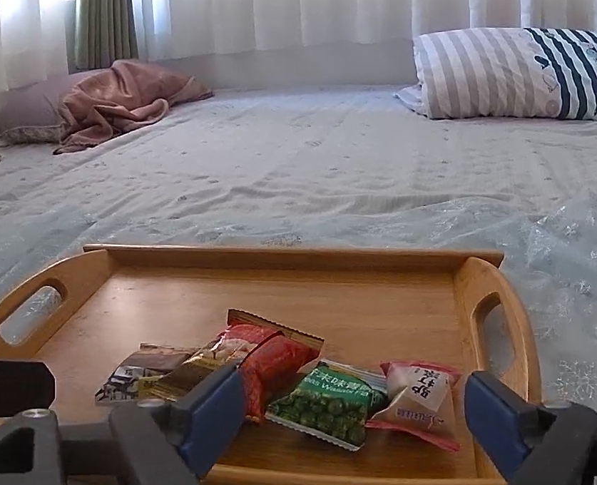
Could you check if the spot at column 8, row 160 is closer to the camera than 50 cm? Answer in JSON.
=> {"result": false}
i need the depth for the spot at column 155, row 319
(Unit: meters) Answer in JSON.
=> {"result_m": 0.390}
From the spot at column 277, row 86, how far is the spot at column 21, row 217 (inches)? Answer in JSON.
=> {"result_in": 48.2}
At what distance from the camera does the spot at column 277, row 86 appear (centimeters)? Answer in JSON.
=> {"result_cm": 175.9}
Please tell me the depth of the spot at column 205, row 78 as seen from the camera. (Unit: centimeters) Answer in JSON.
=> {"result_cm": 180.5}
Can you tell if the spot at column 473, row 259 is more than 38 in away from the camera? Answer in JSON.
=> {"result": false}
